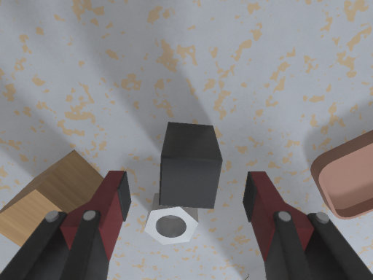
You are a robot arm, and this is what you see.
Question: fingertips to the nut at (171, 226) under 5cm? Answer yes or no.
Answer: No

